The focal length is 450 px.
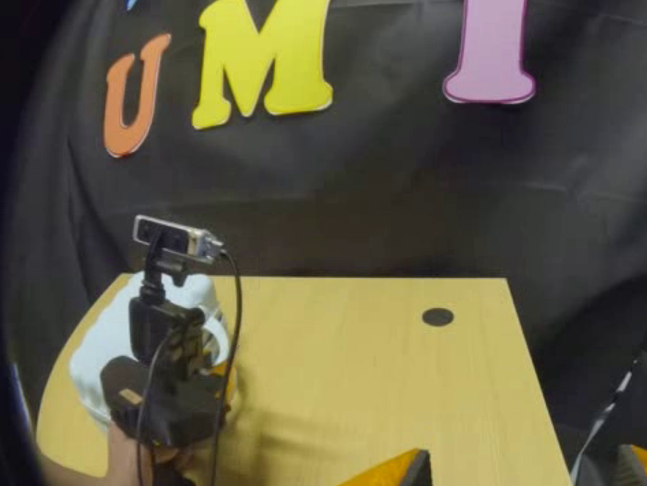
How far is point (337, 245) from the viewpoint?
861mm

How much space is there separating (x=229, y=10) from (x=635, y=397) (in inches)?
53.55

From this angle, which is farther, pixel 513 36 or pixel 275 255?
pixel 275 255

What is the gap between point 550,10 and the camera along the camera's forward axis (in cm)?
57.1

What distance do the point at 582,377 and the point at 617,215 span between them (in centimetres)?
46.4

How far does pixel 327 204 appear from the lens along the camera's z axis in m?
0.831

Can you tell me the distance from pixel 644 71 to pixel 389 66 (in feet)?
1.513

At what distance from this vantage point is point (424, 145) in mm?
726

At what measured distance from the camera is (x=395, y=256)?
2.740ft

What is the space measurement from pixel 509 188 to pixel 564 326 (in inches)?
14.59

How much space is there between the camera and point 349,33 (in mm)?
691

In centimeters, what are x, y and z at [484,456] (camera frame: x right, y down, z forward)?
(16.0, 27.4, 41.2)

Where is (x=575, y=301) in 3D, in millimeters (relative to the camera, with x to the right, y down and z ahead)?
(504, 136, 766)

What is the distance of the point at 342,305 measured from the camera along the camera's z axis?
2.567 feet

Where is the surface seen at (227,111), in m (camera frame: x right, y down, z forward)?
(-0.214, -0.283, 0.822)

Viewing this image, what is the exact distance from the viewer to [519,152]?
686 mm

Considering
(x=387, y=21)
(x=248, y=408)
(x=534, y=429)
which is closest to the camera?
(x=534, y=429)

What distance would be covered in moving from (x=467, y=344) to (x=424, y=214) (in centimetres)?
28.7

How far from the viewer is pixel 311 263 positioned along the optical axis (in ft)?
2.946

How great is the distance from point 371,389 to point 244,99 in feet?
2.039

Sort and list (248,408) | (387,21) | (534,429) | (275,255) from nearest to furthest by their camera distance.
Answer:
(534,429) < (248,408) < (387,21) < (275,255)

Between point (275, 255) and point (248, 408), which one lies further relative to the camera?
point (275, 255)
